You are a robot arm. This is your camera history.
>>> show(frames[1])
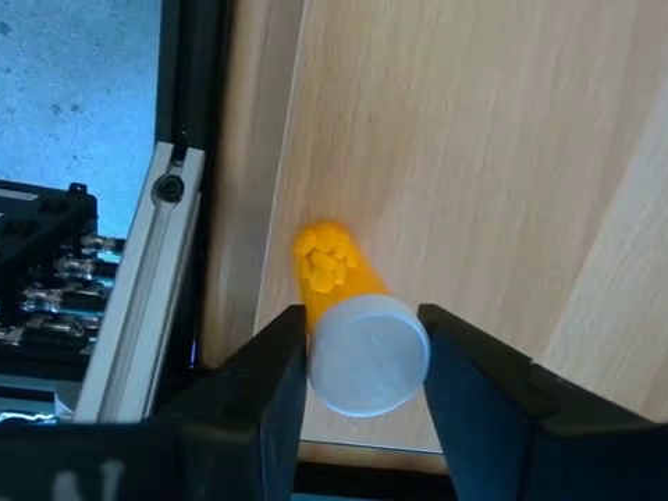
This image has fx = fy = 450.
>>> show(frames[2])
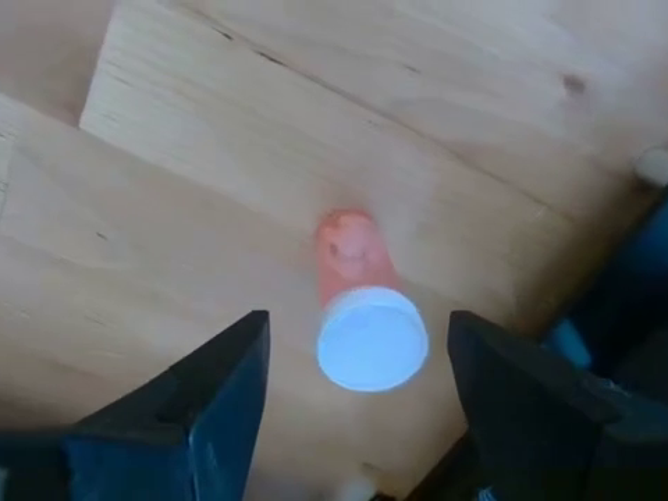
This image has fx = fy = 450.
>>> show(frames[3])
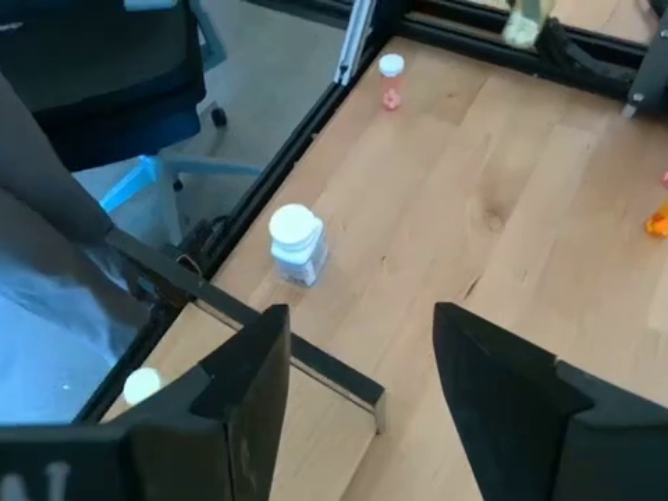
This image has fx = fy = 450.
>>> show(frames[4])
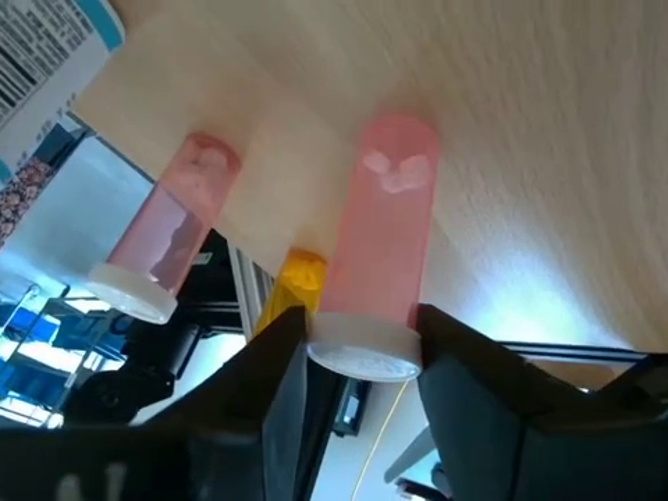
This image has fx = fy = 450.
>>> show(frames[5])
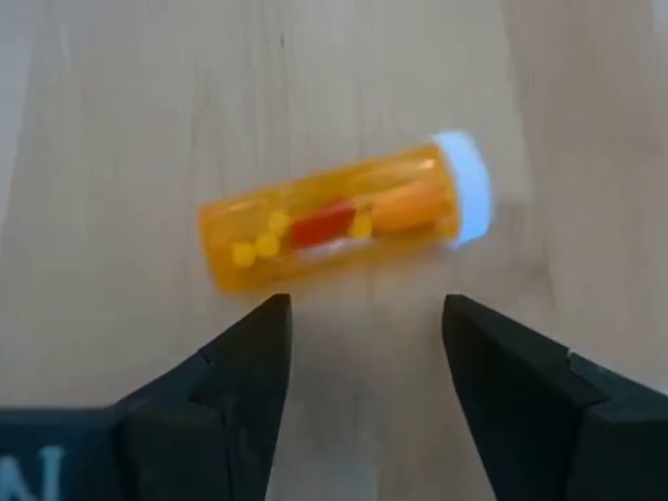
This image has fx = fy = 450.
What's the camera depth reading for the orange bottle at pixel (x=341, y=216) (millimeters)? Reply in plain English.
Maybe 102 mm.
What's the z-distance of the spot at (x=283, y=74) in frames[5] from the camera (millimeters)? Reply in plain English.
The camera is 130 mm from the spot at (x=283, y=74) in frames[5].
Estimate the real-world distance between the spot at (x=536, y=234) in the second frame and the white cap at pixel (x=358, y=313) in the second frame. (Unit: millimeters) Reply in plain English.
Roughly 83 mm.
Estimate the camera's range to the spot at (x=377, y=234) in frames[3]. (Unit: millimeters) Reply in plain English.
Depth: 464 mm.
